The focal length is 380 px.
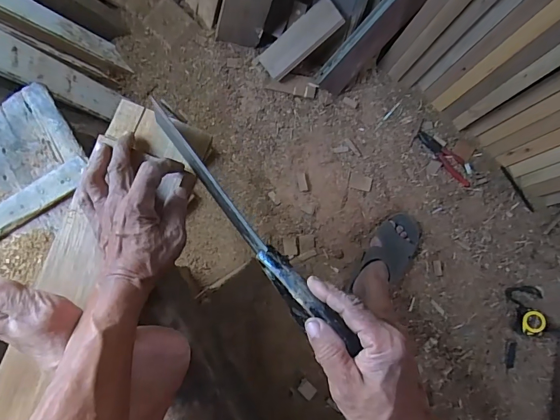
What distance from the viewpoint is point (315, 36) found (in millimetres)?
955

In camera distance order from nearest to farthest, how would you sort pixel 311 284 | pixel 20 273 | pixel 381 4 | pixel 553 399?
1. pixel 311 284
2. pixel 20 273
3. pixel 381 4
4. pixel 553 399

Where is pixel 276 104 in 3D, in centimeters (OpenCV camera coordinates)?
(-1.0, -28.9, 105.2)

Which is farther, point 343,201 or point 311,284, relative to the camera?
point 343,201

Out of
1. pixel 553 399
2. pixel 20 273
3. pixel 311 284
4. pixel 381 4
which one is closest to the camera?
pixel 311 284

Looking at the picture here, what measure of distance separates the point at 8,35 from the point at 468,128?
3.551 feet

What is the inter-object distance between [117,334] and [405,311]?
895 mm

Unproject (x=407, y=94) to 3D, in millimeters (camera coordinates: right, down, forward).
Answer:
(352, -317, 1056)

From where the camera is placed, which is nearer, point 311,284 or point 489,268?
point 311,284

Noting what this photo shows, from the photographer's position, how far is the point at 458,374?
105.5 cm

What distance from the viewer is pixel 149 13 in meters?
1.021

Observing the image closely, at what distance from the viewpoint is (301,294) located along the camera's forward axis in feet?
1.162

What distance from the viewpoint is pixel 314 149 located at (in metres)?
1.080

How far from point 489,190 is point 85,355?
1.045m

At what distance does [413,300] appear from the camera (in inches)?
41.58

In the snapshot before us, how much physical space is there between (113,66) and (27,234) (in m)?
0.653

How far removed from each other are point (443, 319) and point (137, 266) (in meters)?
0.920

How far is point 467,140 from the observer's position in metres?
1.039

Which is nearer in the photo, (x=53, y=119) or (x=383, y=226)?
(x=53, y=119)

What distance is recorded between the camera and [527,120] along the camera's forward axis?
898 millimetres

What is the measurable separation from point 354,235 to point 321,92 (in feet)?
1.322

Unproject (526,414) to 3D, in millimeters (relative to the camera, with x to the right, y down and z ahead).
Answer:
(666, 551, 1035)

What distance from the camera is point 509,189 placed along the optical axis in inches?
40.62
